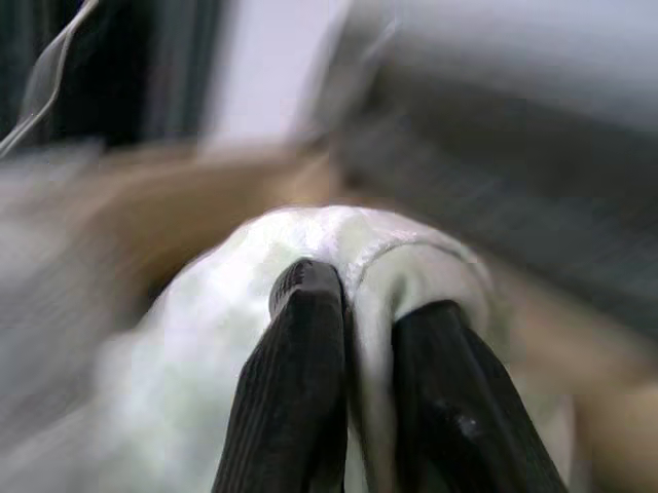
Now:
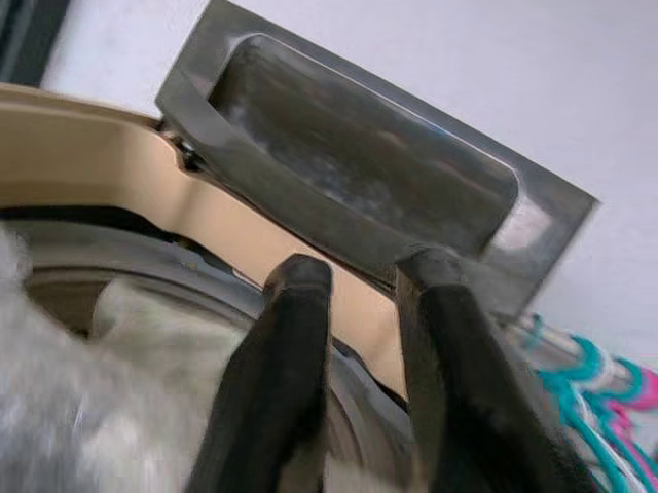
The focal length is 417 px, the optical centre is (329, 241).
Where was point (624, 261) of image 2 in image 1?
out of view
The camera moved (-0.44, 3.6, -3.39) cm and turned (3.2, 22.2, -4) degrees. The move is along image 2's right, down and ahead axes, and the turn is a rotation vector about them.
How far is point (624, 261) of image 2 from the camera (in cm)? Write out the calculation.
In image 1: out of view, so can't triangulate
Estimated depth ≈ 44.9 cm
